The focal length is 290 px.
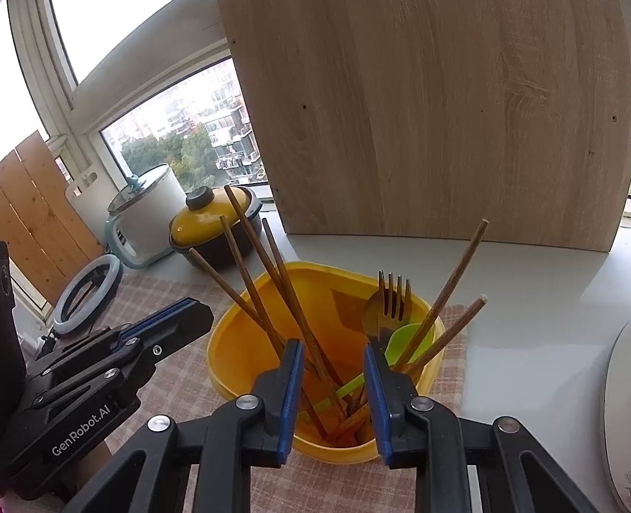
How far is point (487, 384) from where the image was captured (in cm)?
23.7

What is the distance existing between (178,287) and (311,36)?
0.45 metres

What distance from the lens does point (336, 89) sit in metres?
0.32

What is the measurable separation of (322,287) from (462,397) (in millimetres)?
178

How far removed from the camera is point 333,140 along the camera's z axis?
1.208 feet

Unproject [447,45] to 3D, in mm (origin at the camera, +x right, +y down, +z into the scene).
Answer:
(141, -236, 237)

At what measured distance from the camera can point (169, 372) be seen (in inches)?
13.85

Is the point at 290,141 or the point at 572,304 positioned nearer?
the point at 572,304

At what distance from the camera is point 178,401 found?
1.037 ft

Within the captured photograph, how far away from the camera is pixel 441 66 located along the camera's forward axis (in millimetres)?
257

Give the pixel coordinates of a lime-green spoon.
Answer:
(404, 339)

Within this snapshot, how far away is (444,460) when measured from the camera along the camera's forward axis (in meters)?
0.05

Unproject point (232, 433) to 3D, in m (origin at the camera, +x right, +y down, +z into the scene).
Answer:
(-0.022, 0.046, 0.064)

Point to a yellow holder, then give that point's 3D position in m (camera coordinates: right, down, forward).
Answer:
(241, 348), at (-0.057, 0.070, 0.213)

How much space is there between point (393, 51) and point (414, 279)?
0.934ft

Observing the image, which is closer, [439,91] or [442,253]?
[439,91]

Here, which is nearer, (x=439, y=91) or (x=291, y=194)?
(x=439, y=91)

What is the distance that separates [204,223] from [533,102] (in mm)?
481

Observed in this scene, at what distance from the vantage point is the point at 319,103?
1.116 ft
